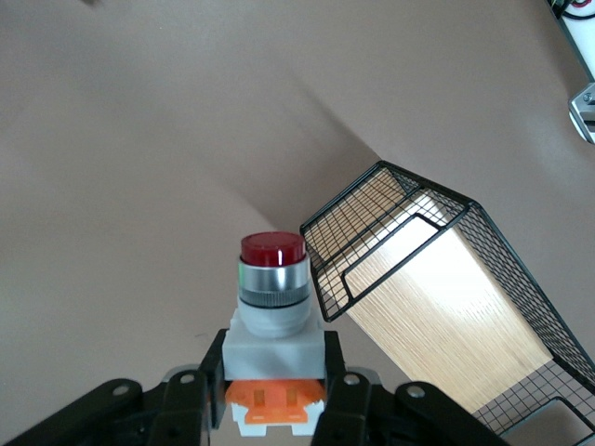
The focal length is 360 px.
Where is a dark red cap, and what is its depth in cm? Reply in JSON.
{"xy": [271, 249], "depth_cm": 12.8}
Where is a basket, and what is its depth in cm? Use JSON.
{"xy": [437, 298], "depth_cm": 40.6}
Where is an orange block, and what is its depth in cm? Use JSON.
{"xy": [271, 400], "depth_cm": 13.4}
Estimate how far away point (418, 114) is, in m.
0.500
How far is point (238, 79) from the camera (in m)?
0.469
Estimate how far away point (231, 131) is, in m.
0.488
